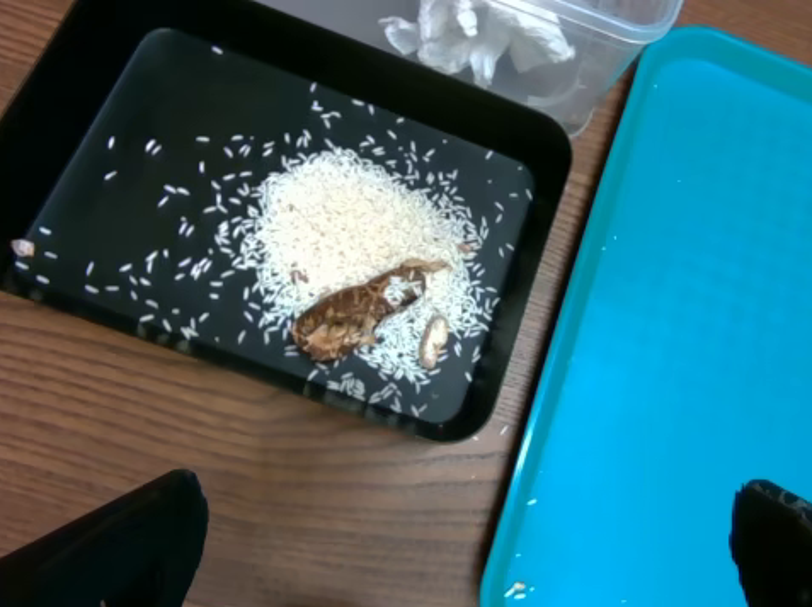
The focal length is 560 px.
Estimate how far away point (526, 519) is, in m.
0.293
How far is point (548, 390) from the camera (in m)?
0.303
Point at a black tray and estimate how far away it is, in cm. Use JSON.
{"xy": [172, 70], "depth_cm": 31.6}
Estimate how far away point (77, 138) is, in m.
0.297
